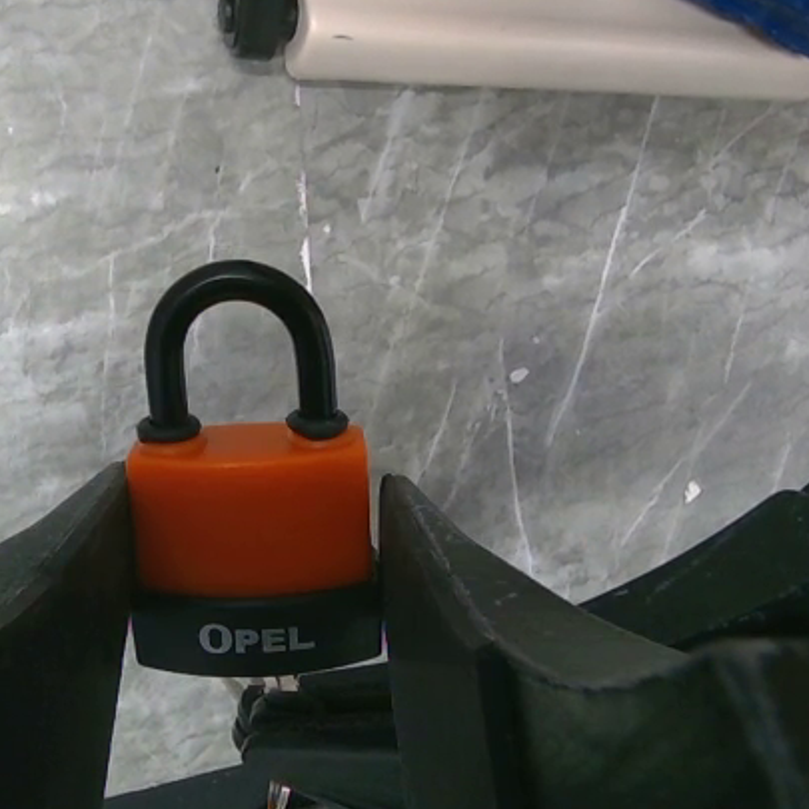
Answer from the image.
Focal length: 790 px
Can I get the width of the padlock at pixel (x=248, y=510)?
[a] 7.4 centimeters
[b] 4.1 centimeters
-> b
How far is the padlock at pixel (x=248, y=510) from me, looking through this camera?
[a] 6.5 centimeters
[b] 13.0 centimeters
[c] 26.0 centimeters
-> b
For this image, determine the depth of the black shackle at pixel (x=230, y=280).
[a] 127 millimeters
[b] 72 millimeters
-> a
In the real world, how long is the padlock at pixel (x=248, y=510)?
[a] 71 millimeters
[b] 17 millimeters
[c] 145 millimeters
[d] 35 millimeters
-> a
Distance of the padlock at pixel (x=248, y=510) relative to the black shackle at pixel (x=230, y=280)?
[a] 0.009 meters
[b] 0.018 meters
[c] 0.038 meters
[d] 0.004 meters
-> c
